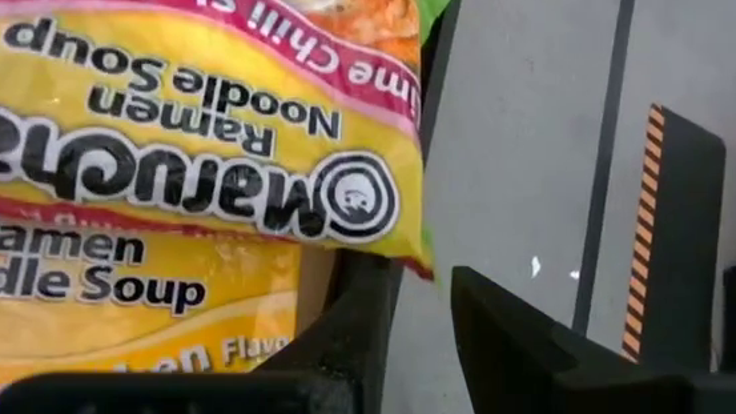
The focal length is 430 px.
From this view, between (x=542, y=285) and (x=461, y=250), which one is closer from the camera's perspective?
(x=461, y=250)

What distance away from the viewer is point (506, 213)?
1.27m

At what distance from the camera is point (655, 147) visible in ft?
5.15

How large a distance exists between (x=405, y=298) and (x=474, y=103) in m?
0.59

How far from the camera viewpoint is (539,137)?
1.33 metres

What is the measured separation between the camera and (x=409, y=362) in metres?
1.11

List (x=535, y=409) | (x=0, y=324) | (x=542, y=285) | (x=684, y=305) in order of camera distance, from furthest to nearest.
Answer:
(x=684, y=305) > (x=542, y=285) > (x=0, y=324) > (x=535, y=409)

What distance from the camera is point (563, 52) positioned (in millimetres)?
1399

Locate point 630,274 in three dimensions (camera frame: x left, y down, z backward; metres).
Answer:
(-0.923, 0.239, -1.480)

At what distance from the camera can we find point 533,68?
4.389 ft

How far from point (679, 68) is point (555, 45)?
67.5cm

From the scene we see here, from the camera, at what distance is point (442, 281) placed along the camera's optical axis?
1.16 m

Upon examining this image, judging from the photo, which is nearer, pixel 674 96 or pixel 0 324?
pixel 0 324

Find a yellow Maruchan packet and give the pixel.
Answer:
(176, 156)

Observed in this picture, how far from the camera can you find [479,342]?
0.270 ft

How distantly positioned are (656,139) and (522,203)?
71.7 cm

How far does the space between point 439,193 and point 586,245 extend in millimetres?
595

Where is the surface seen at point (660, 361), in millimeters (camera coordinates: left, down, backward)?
(-1060, 559, -1511)
